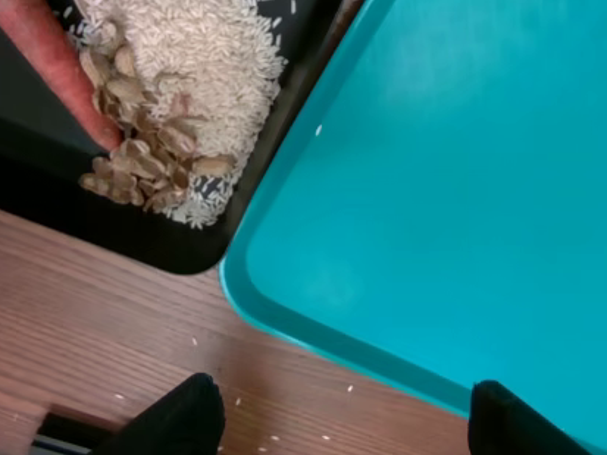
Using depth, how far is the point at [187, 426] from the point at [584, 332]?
They're about 340 millimeters apart.
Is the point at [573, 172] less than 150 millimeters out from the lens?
No
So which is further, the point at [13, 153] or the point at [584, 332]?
It's the point at [584, 332].
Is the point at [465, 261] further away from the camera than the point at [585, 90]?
Yes
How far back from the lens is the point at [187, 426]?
Around 78 millimeters.
